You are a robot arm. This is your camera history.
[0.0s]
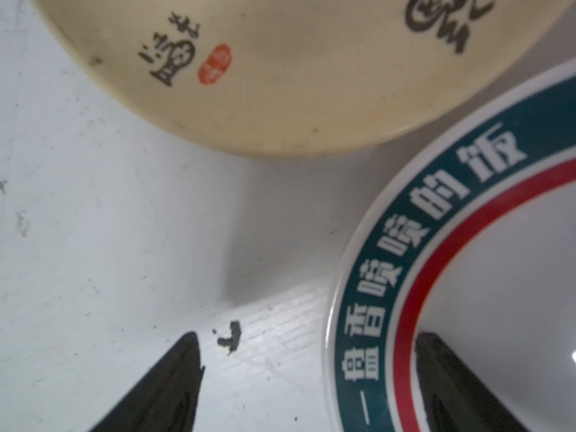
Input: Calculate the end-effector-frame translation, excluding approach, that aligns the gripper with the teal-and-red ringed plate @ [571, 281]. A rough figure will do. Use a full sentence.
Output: For the TCP to aim directly at the teal-and-red ringed plate @ [571, 281], the required in-plane correction is 8 centimetres to the right and 2 centimetres up.
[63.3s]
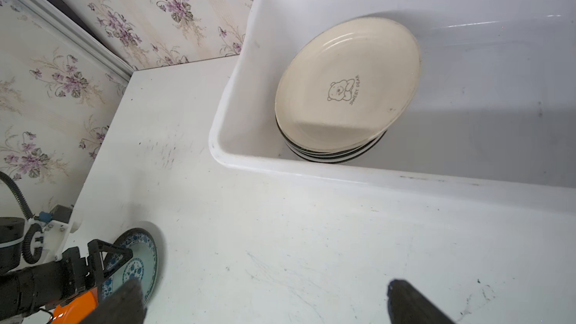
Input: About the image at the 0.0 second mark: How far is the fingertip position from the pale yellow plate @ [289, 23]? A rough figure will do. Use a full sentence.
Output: The gap between the jaw tips and the pale yellow plate @ [289, 23] is about 9 centimetres.
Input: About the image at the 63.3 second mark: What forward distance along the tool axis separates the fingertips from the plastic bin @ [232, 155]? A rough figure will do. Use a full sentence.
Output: The forward distance from the fingertips along the gripper's pointing direction to the plastic bin @ [232, 155] is 20 centimetres.
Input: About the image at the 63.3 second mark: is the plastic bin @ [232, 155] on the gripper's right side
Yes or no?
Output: No.
